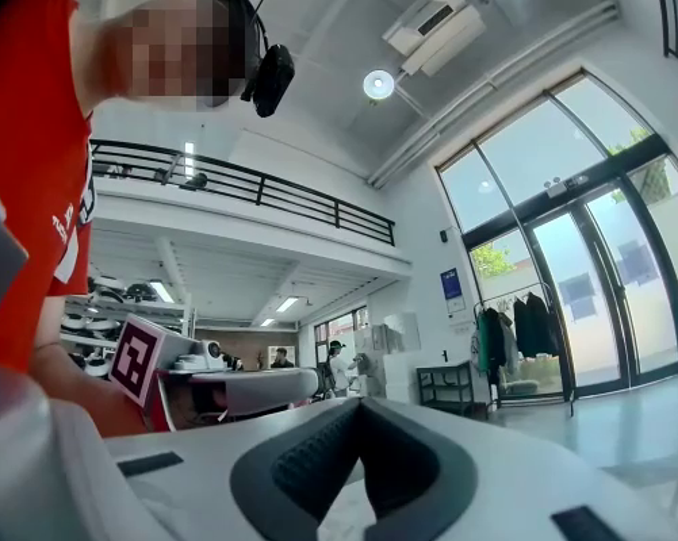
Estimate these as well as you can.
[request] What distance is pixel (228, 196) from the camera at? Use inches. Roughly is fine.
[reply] 104 inches.
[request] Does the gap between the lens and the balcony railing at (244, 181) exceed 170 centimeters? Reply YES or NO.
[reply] YES.
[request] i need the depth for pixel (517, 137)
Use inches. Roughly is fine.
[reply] 94 inches.
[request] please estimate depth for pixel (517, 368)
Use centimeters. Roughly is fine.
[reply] 177 centimeters.
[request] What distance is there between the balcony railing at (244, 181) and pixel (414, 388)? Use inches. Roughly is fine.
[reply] 160 inches.
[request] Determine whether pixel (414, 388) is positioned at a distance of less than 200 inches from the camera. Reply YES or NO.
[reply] YES.
